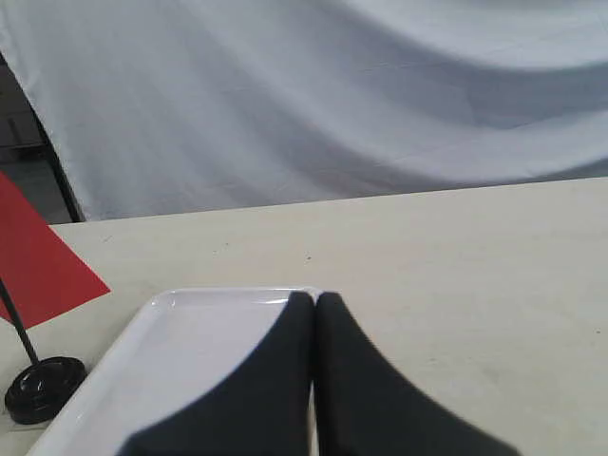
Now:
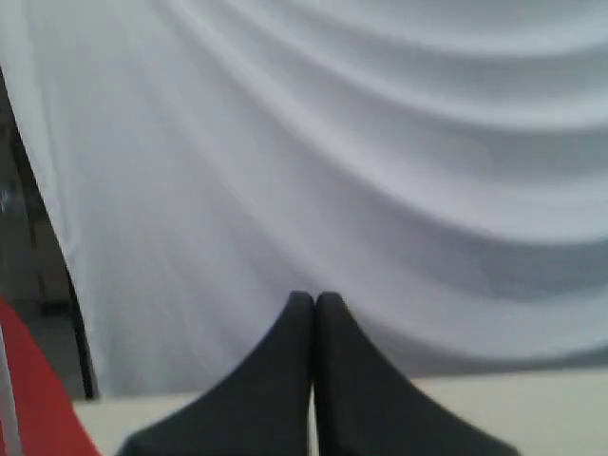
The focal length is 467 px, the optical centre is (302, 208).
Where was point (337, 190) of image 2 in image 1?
[317, 13]
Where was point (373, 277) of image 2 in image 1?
[354, 112]
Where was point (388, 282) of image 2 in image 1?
[368, 117]
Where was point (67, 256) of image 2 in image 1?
[27, 93]
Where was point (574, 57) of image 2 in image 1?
out of view
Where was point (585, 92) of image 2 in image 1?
out of view
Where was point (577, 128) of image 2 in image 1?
out of view
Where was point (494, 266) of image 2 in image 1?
[478, 97]
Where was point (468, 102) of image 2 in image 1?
out of view
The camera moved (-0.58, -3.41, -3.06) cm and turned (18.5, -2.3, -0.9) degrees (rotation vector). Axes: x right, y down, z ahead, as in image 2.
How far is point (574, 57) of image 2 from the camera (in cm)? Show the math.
Match in image 1: out of view, so can't triangulate
Depth ≈ 108.2 cm
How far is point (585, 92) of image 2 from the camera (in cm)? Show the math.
Match in image 1: out of view, so can't triangulate
Depth ≈ 109.6 cm
